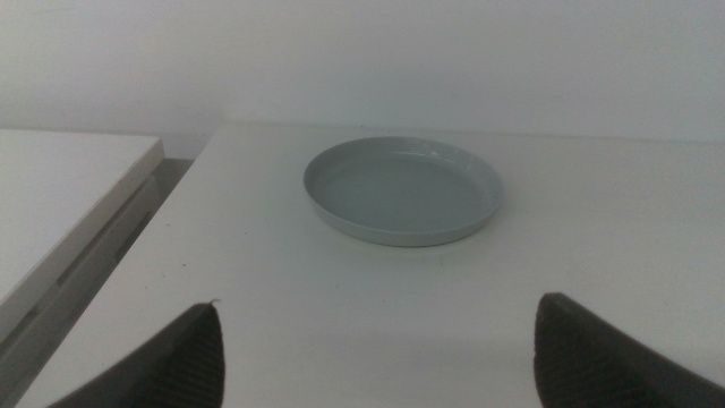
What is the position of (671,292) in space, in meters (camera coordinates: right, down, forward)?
(0.218, 0.062, 0.371)

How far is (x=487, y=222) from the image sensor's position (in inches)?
17.57

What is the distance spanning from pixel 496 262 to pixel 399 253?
0.076 m

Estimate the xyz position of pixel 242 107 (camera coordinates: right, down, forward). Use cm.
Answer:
(-14.9, -11.9, 61.3)

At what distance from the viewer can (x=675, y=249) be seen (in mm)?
417

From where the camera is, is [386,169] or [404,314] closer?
[404,314]

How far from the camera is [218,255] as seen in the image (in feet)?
1.297

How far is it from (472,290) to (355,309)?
0.087 m

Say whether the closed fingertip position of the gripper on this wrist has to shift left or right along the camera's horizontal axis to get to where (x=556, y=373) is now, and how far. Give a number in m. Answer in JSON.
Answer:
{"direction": "right", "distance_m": 0.035}

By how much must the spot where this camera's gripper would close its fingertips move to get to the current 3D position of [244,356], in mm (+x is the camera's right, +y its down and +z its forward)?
(-79, 62, 194)

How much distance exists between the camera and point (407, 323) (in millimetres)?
339

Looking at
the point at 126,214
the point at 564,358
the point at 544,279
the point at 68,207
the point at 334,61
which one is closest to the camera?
the point at 564,358

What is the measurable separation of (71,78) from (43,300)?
1.060ft

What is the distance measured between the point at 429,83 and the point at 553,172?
6.71 inches

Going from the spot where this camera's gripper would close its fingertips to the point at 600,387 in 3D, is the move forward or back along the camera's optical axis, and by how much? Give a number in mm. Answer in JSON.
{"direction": "back", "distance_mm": 29}

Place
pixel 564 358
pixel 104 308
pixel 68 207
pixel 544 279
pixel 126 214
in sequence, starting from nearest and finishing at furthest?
pixel 564 358 < pixel 104 308 < pixel 544 279 < pixel 68 207 < pixel 126 214

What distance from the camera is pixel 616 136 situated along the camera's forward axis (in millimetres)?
611

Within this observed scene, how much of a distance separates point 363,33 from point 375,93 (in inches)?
2.72

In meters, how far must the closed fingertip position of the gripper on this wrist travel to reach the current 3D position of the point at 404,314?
0.233

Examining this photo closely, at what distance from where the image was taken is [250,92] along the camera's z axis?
60.2 centimetres

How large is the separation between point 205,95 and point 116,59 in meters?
0.105

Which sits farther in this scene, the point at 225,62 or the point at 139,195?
the point at 225,62

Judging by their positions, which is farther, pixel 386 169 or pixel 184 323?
pixel 386 169

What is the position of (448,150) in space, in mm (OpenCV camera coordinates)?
(83, -59, 529)

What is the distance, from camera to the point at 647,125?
603 millimetres

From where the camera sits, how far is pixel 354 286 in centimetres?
37.0

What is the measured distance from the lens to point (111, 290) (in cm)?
35.9
